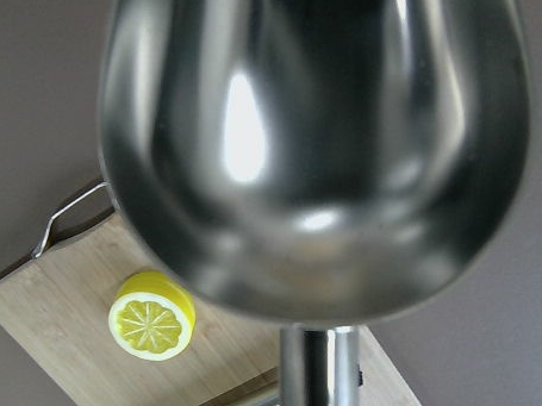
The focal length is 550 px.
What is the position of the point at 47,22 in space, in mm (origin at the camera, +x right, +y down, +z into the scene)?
(-140, -113, 351)

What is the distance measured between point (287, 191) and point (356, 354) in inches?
1.51

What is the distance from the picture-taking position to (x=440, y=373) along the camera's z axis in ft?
1.360

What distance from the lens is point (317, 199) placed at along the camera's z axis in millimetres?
109

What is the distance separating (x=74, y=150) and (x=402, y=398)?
0.298m

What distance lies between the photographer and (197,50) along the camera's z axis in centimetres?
11.6

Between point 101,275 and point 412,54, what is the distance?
0.329m

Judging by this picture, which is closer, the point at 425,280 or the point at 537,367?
the point at 425,280

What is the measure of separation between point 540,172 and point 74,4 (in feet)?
1.017

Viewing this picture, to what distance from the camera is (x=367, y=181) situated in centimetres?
10.8

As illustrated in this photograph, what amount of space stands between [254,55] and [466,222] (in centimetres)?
5.4

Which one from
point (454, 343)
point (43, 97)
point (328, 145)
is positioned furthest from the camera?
point (454, 343)

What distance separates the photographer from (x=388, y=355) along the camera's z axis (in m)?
0.414

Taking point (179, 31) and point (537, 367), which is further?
point (537, 367)

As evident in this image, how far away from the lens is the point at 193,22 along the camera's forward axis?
0.117 m

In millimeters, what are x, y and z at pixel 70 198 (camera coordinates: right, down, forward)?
(-142, -3, 392)

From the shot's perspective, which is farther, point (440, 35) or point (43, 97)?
point (43, 97)

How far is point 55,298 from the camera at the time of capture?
40.3 cm

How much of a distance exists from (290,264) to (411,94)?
41mm

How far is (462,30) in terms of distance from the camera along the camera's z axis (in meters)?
0.116

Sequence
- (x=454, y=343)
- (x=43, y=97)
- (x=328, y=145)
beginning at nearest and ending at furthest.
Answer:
(x=328, y=145)
(x=43, y=97)
(x=454, y=343)

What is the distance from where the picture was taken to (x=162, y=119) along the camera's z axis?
0.381ft

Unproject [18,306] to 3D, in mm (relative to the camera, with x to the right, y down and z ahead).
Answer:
(-190, 78, 409)
